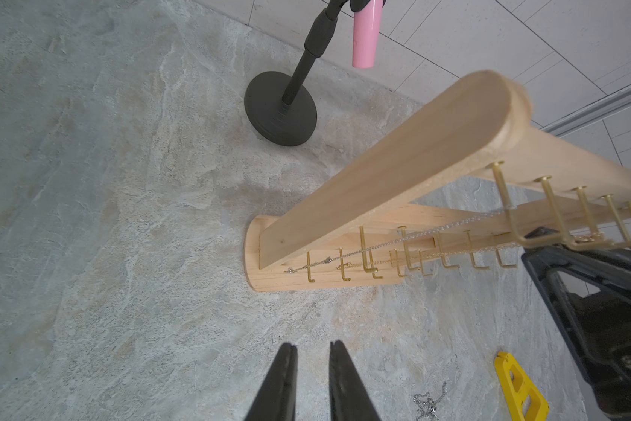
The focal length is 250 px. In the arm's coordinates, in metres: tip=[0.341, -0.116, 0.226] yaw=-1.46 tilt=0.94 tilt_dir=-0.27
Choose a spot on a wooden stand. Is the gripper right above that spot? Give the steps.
Wooden stand: at (471, 134)
Where the gripper would land: (223, 327)
Error right in the picture ≈ 0.026 m
Error up in the picture ≈ 0.062 m
Picture right, in the arm's axes = (cos(yaw), sin(yaw)) = (cos(-1.46), sin(-1.46)) = (0.111, -0.994)
Picture up, in the arm's axes = (-sin(yaw), cos(yaw)) = (0.994, 0.111)
Move = error right × picture right + error up × picture up = 0.026 × (0.111, -0.994) + 0.062 × (0.994, 0.111) = (0.065, -0.019) m
Goal = tip + move = (0.341, -0.116) + (0.065, -0.019) = (0.406, -0.135) m
Distance to move = √(0.065² + (-0.019)²) = 0.068 m
Lined up (within 0.02 m)? 0.068 ≥ 0.02, so no
